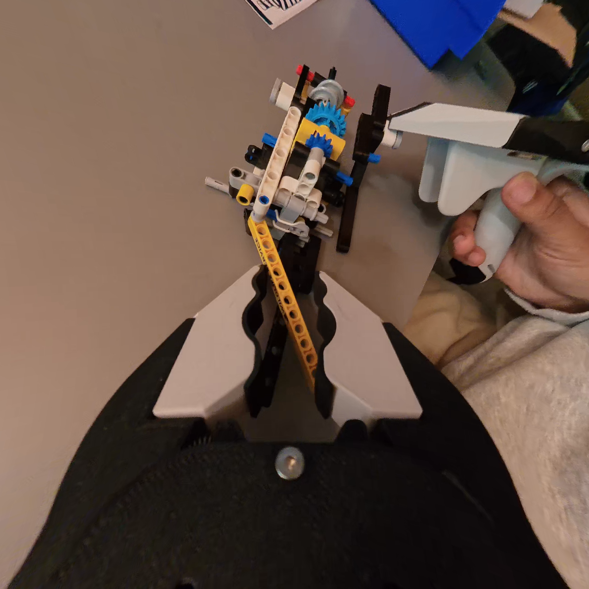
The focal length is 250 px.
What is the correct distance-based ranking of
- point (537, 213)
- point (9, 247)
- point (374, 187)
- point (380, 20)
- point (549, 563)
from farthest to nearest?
point (380, 20) > point (374, 187) > point (537, 213) > point (9, 247) > point (549, 563)

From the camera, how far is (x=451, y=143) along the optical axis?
0.151 m

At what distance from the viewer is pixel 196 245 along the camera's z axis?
0.142 meters

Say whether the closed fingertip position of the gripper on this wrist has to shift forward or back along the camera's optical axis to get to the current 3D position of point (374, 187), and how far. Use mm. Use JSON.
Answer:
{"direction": "forward", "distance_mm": 60}

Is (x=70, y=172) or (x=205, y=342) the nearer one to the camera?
(x=205, y=342)

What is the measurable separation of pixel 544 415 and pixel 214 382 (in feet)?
0.641

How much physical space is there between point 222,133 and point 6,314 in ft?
0.494

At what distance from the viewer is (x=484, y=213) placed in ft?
0.633

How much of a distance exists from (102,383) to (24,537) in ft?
0.183

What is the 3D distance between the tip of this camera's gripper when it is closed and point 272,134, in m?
0.108

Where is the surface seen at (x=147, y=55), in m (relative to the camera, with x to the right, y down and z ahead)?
(-0.093, -0.151, 0.156)

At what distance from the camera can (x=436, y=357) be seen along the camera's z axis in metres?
0.243

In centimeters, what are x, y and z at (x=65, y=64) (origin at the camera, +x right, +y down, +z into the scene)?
(-12.6, -12.6, 13.6)

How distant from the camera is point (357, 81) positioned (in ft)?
0.770

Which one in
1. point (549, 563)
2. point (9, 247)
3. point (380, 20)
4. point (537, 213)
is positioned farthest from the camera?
point (380, 20)

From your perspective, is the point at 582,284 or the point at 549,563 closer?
the point at 549,563

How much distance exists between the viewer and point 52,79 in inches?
5.18

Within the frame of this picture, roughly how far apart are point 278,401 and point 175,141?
16.7 centimetres

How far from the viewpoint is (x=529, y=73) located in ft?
4.660

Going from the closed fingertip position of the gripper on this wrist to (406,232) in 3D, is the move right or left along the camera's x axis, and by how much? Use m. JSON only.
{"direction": "right", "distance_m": 0.098}

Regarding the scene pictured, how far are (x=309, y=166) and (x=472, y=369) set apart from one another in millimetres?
211

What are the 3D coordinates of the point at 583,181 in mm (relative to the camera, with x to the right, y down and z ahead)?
(223, -87, 191)

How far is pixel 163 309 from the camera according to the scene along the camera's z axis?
128 mm

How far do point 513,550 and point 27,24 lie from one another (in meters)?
0.277

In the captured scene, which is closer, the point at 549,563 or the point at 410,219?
the point at 549,563

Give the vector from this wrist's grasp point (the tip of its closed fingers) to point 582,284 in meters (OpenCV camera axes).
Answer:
(0.211, 0.007, 0.028)

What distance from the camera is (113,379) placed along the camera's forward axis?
113mm
